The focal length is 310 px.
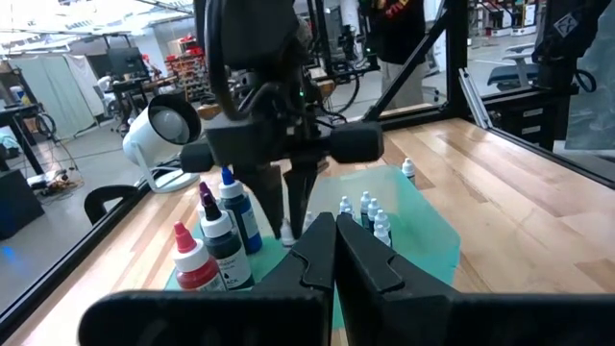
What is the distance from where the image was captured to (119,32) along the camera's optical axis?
3941 mm

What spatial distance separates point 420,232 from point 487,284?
8.0 cm

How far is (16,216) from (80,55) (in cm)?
233.3

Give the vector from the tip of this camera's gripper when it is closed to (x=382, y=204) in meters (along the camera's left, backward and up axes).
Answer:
(-0.089, -0.313, -0.019)

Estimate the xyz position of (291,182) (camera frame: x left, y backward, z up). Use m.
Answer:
(0.016, -0.279, -0.005)

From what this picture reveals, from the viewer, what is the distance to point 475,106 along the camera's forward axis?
2.295ft

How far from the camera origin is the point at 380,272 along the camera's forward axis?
0.065 metres

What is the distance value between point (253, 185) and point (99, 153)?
469.4 centimetres

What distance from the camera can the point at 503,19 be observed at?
129.76 inches

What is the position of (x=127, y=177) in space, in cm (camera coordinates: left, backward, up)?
(183.2, -309.9, -1.1)

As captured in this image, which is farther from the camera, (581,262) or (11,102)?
(11,102)

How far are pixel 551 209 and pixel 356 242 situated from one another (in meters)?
0.412

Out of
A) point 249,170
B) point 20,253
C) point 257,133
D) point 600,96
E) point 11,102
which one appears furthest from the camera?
point 11,102

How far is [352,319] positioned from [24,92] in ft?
16.509

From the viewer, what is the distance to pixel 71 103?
399.6 centimetres

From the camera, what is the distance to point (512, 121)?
30.81 inches

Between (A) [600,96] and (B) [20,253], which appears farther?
(B) [20,253]

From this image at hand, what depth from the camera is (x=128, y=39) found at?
4026 mm

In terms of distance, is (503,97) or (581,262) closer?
(581,262)

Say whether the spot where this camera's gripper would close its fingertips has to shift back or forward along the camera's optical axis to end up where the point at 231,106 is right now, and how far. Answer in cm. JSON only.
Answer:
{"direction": "forward", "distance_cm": 9.2}

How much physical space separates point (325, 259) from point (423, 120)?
77.9 cm

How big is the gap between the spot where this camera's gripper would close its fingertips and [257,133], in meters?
0.123

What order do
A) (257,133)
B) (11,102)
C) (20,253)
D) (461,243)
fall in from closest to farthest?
(257,133)
(461,243)
(20,253)
(11,102)

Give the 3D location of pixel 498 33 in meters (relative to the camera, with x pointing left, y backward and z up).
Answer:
(-2.080, -3.402, 1.581)

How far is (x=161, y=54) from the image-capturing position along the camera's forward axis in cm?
414.1

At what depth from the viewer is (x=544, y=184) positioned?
428 mm

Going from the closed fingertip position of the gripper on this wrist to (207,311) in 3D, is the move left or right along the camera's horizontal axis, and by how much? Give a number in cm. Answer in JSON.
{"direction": "left", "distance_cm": 2.1}
